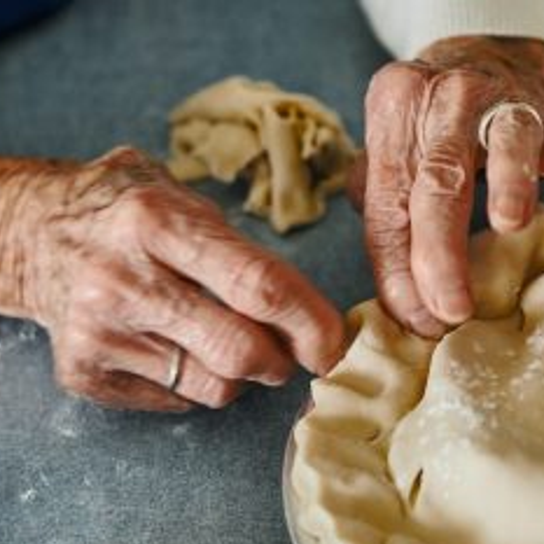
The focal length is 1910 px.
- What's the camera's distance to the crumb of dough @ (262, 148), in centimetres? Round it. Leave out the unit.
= 86
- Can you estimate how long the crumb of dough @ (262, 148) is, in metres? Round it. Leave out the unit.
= 0.09
